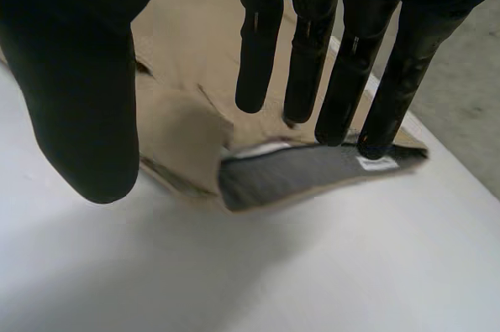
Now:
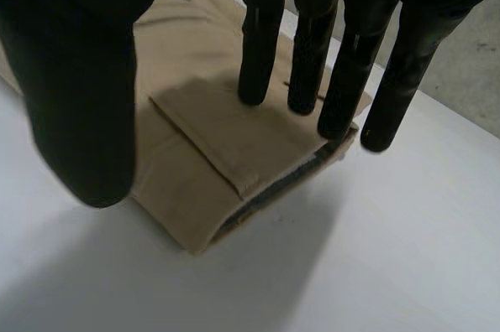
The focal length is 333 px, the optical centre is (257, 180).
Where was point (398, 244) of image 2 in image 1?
out of view
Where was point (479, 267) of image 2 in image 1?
out of view
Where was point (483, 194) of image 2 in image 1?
out of view
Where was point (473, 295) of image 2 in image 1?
out of view
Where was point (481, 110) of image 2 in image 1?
out of view
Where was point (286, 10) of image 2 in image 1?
hidden
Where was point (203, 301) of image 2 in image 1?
out of view
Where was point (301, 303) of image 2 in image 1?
out of view
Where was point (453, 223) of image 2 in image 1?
out of view
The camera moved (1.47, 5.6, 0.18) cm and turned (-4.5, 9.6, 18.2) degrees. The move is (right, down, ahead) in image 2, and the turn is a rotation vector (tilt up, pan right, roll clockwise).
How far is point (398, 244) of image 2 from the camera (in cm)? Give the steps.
Same point in image 1: out of view, so can't triangulate
Estimated depth ≈ 30.8 cm
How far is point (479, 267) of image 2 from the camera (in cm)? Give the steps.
Same point in image 1: out of view, so can't triangulate
Estimated depth ≈ 32.7 cm
